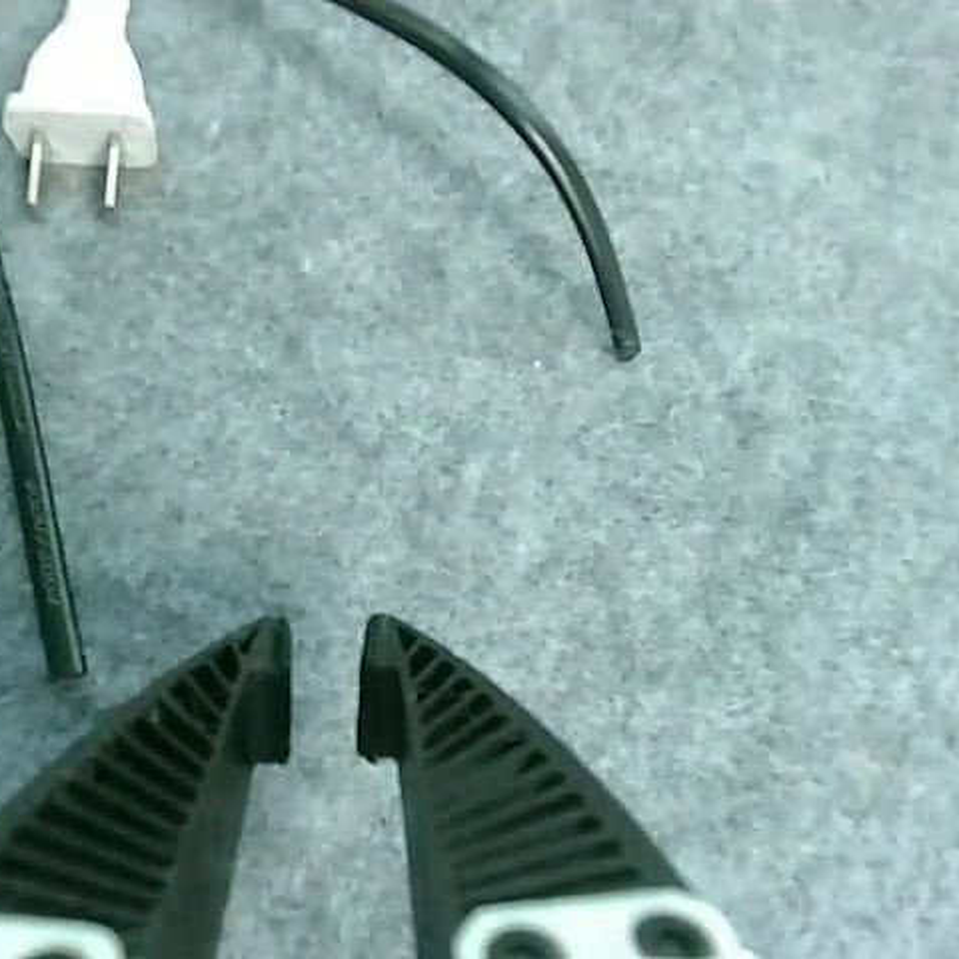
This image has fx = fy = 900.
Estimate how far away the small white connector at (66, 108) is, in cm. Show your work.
Real size ≈ 2.4 cm
Edge pixels: (2, 122), (145, 92)
Size in pixels = √((145 - 2)² + (122 - 92)²) = 146 px
Depth = focal length × real size / size in pixels = 900 × 2.4 / 146 = 14.8 cm
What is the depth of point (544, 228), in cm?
16.9
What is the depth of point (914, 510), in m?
0.166
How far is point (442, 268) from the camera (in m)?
0.163
